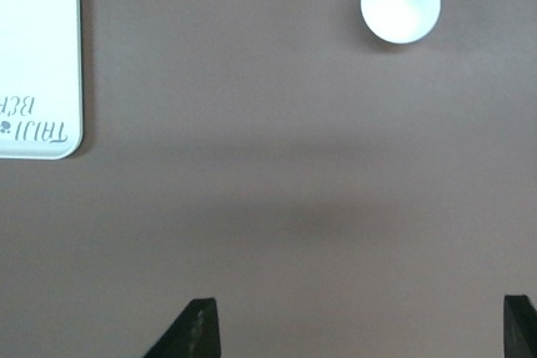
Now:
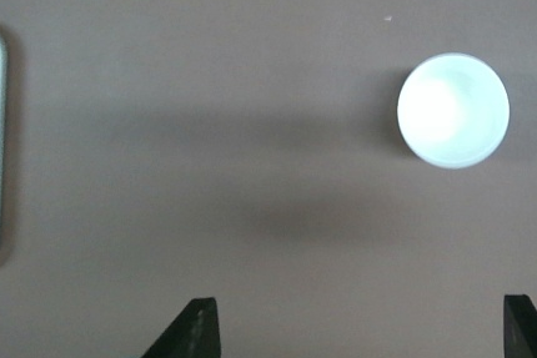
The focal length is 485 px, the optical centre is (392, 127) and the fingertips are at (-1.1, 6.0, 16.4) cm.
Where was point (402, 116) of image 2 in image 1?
[366, 12]
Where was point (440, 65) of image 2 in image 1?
out of view
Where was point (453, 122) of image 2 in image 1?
[402, 17]
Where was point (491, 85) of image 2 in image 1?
out of view
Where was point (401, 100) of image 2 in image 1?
[362, 1]
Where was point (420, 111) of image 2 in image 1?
[378, 9]
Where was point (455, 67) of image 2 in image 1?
out of view
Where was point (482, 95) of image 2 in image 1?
out of view
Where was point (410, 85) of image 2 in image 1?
out of view
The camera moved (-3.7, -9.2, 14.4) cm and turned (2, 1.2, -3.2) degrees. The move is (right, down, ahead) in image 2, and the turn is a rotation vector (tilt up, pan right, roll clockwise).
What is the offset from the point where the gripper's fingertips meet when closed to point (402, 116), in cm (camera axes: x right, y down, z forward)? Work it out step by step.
Same point in image 1: (366, 12)
Lens distortion: small
Corrected for the turn = (366, 12) rotated by (-2, -1.2, 3.2) degrees = (362, 28)
Parallax in y = 28 - 116 = -88 px
Pixels from centre = 28 - 127 = -99 px
Depth = (focal length * move down - pixels from centre * move ahead) / parallax = (485 * (-9.2) - (-99) * 14.4) / (-88) = (-4462 - (-1425.6)) / (-88) = -3036.4 / (-88) = 34.5 cm
Right of the camera = (x - centre x) * depth / focal length = (402 - 392) * 34.5 / 485 = 0.7 cm
Down from the camera = (y - centre y) * depth / focal length = (116 - 127) * 34.5 / 485 = -0.8 cm
From the fingertips = (right, down, depth) - fingertips = (0.7, -0.8, 34.5) - (-1.1, 6.0, 16.4) = (1.8, -6.8, 18.1) cm
Is that point where the fingertips would close? no
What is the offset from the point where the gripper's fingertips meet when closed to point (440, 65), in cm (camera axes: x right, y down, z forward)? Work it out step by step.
Same point in image 1: out of view, so can't triangulate
Estimated depth ≈ 34.5 cm
Right of the camera = (x - centre x) * depth / focal length = (440 - 392) * 34.5 / 485 = 3.4 cm
Down from the camera = (y - centre y) * depth / focal length = (65 - 127) * 34.5 / 485 = -4.4 cm
From the fingertips = (right, down, depth) - fingertips = (3.4, -4.4, 34.5) - (-1.1, 6.0, 16.4) = (4.5, -10.4, 18.1) cm
Is that point where the fingertips would close? no
